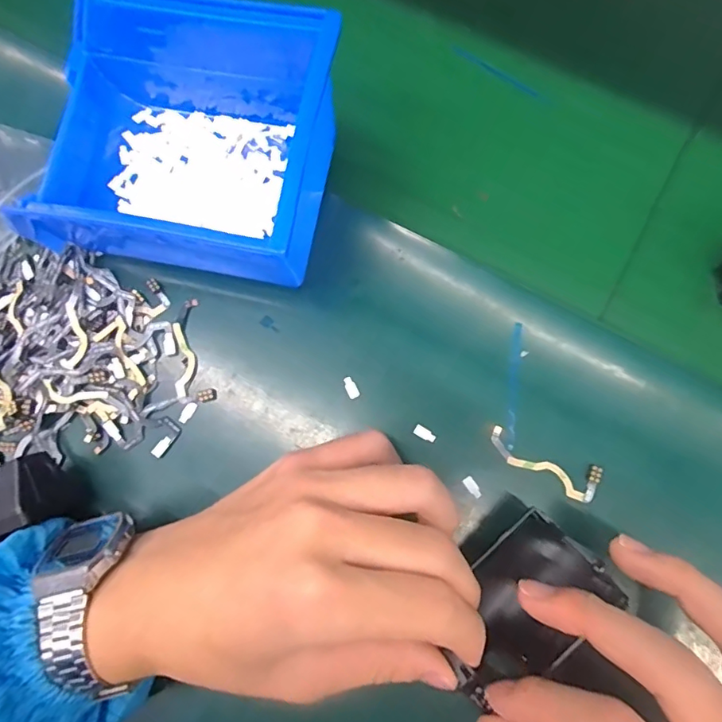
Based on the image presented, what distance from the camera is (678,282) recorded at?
0.269m

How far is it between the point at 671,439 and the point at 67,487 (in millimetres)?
283

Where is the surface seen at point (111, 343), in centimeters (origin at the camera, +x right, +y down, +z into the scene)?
(-12.8, -0.9, 26.0)

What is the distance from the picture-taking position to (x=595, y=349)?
0.249 meters

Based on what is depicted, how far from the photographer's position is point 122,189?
0.902ft

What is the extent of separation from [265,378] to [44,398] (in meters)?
0.109

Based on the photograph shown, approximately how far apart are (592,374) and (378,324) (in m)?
0.107

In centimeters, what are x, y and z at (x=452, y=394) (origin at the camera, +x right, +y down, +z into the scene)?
(4.5, 1.7, 24.9)

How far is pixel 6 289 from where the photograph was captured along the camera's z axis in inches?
10.62

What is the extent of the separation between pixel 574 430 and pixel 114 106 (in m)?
0.288

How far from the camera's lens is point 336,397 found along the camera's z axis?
0.253 meters

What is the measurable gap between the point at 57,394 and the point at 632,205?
0.317 m

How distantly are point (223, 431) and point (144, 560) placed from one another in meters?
0.073

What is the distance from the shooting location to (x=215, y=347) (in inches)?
10.30

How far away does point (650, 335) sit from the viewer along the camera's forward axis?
26.1 cm

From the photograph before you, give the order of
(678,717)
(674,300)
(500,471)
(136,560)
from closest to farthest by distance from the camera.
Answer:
(678,717) < (136,560) < (500,471) < (674,300)

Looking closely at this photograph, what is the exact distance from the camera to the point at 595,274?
0.269m

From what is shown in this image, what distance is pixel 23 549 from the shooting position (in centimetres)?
20.9

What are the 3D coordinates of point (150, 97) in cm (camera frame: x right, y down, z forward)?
(-11.7, -14.7, 28.3)

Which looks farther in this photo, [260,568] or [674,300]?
[674,300]

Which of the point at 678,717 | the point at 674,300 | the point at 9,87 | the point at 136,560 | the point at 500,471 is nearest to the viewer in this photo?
the point at 678,717

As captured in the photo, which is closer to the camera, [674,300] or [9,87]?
[674,300]

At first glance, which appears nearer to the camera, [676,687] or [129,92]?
[676,687]
